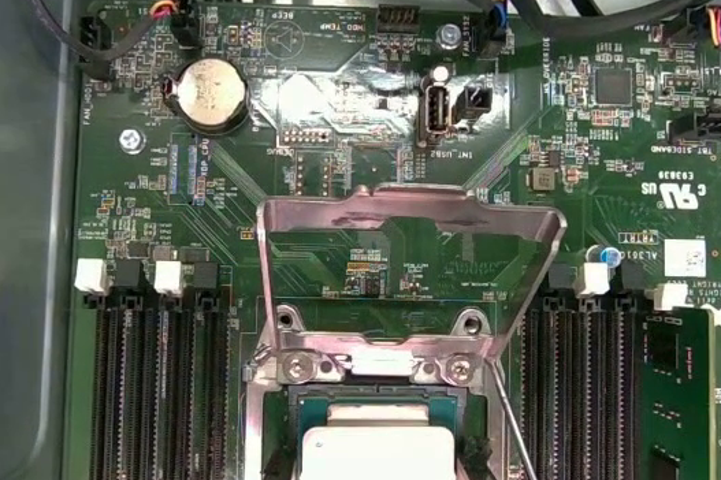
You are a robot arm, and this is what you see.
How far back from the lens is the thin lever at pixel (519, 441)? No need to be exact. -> approx. 16 centimeters
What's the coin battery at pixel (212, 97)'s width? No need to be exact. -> approx. 2 centimeters
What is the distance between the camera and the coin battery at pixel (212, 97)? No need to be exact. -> approx. 16 centimeters
